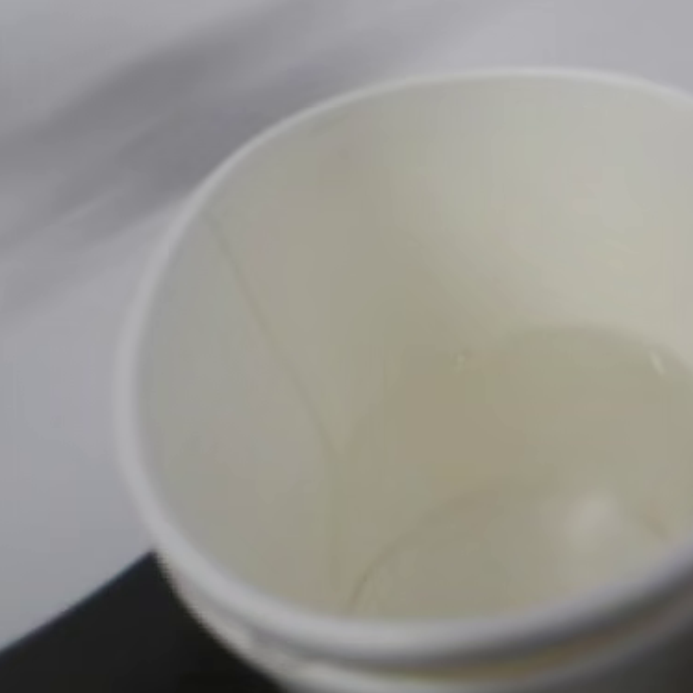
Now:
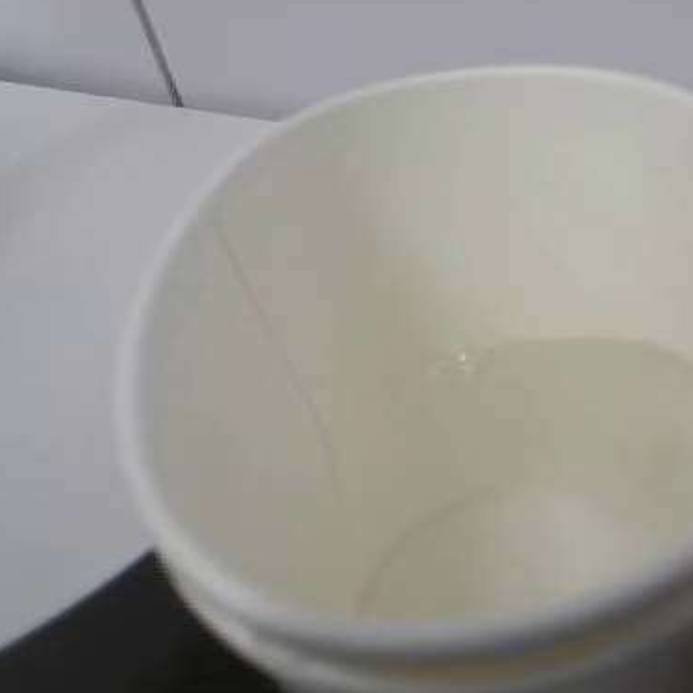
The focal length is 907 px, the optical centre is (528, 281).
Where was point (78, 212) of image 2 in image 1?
[472, 23]
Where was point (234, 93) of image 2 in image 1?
out of view
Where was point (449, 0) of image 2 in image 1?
out of view
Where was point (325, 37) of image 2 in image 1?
out of view
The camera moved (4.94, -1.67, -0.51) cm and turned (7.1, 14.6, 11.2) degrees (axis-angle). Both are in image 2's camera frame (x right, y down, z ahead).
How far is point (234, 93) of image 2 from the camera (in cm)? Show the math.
Same point in image 1: out of view, so can't triangulate
Depth by eye ≈ 43.4 cm
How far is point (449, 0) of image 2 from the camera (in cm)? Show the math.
Same point in image 1: out of view, so can't triangulate
Depth by eye ≈ 33.8 cm
